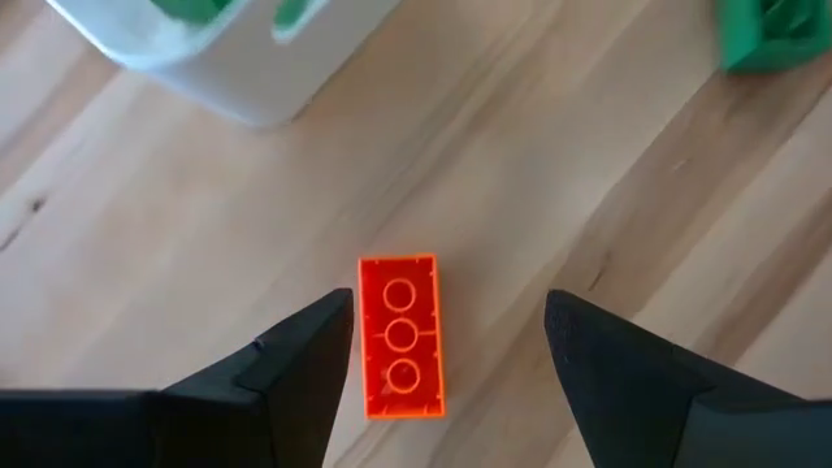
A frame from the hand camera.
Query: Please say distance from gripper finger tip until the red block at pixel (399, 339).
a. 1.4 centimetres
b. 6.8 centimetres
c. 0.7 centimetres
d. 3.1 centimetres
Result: b
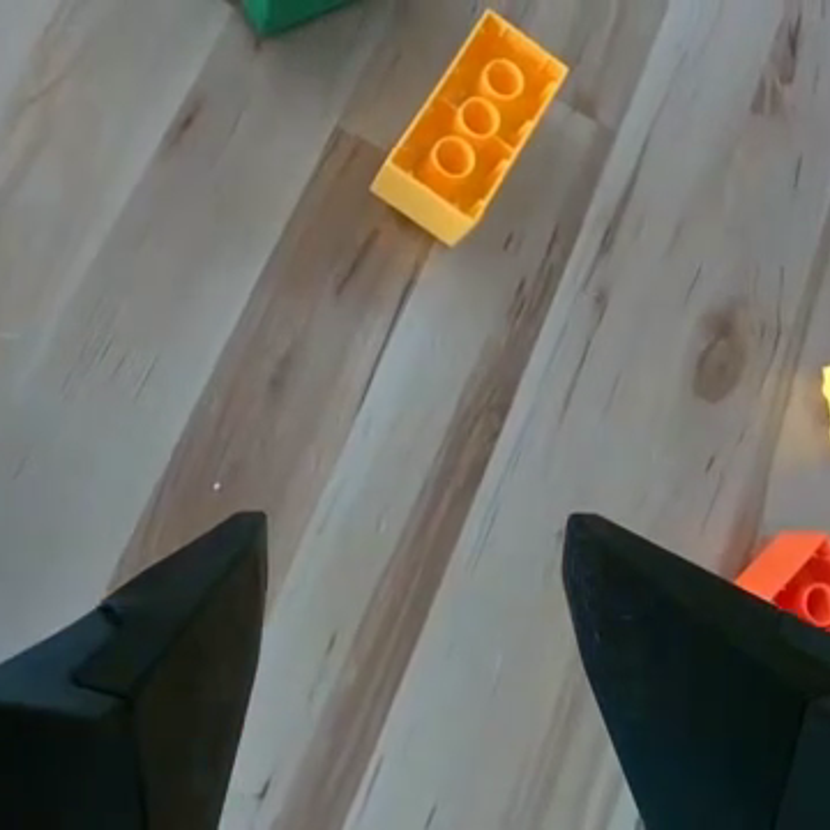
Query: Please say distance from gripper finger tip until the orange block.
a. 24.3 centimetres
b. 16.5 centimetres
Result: b
